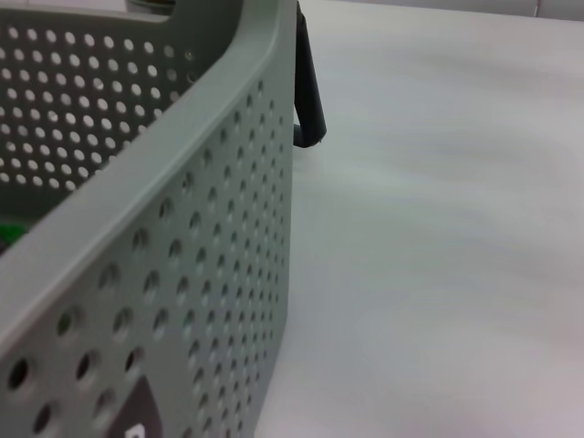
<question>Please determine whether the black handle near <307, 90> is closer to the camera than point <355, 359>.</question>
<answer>nope</answer>
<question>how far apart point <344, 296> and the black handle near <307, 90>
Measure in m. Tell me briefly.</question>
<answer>Straight-line distance, point <344, 296> to the black handle near <307, 90>: 0.138 metres.</answer>
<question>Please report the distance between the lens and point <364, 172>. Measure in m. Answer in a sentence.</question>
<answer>From the viewpoint of this photo, point <364, 172> is 0.382 metres away.</answer>
